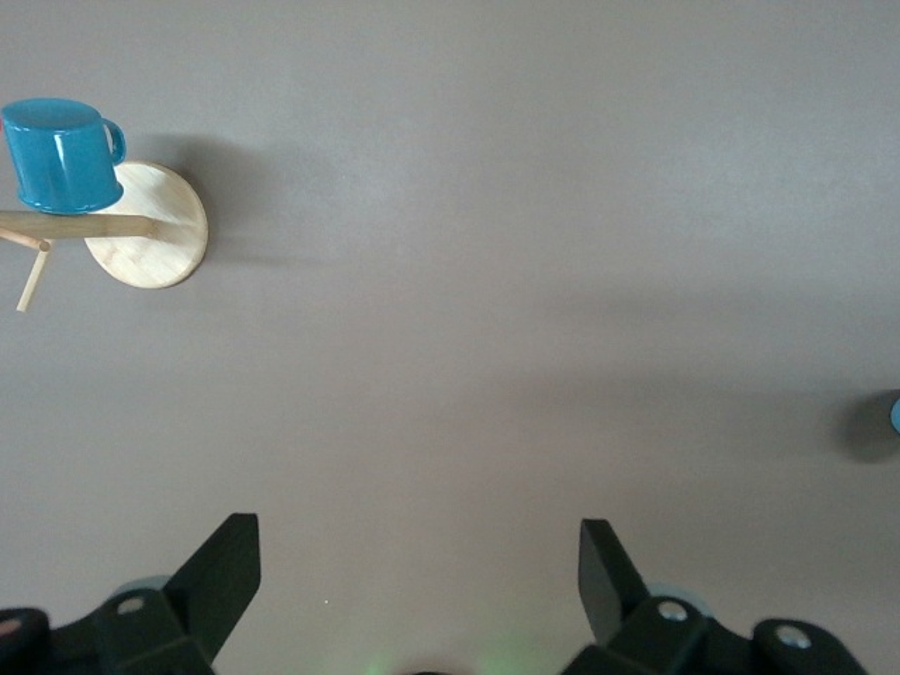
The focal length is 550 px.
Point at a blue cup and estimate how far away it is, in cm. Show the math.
Location: (63, 153)
Edges: (63, 99), (63, 214)
Span in the image = 214 - 99 = 115 px
Real span ~ 9.2 cm
Depth = focal length * real span / span in the image = 550 * 9.2 / 115 = 44.0 cm
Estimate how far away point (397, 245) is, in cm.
57.6
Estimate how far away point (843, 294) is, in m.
0.57
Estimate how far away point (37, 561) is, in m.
0.67
